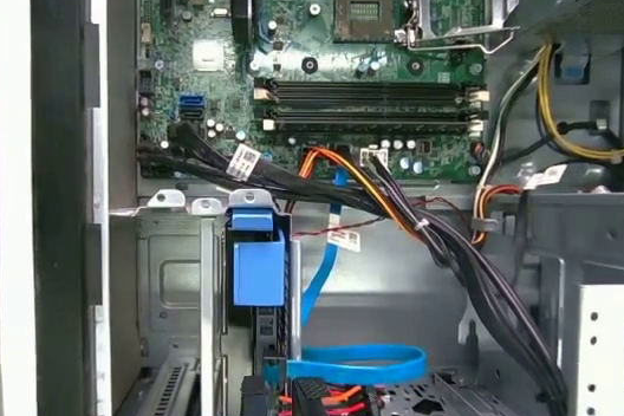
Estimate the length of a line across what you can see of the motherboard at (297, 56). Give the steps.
True size: about 24.3 cm
Opposite edges: (140, 56), (483, 56)
Apparent size = 483 - 140 = 343 px
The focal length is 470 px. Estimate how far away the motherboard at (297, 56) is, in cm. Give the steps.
Depth = focal length * true size / apparent size = 470 * 24.3 / 343 = 33.3 cm
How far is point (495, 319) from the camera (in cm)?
23.3
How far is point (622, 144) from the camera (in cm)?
34.0
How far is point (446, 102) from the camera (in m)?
0.32
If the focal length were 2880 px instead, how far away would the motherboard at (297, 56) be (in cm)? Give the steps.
Depth = focal length * true size / apparent size = 2880 * 24.3 / 343 = 204.0 cm
